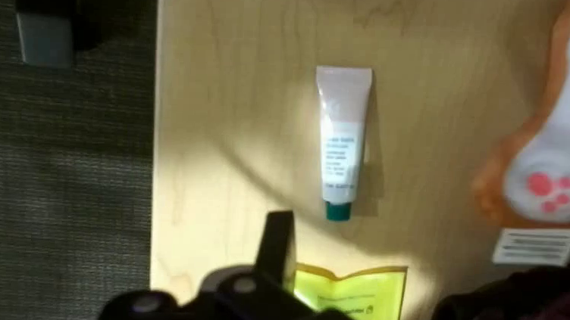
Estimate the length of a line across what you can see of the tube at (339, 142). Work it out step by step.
Physical span ≈ 7.1 cm
Edges: (335, 221), (344, 68)
Span in the image = √((344 - 335)² + (221 - 68)²) = 153 px
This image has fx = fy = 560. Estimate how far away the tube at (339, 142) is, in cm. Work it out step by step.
Depth = focal length · physical span / span in the image = 560 · 7.1 / 153 = 26.0 cm
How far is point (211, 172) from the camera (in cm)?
25.3
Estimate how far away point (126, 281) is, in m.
1.115
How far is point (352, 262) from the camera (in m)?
0.275
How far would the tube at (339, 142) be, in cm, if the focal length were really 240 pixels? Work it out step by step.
Depth = focal length · physical span / span in the image = 240 · 7.1 / 153 = 11.1 cm
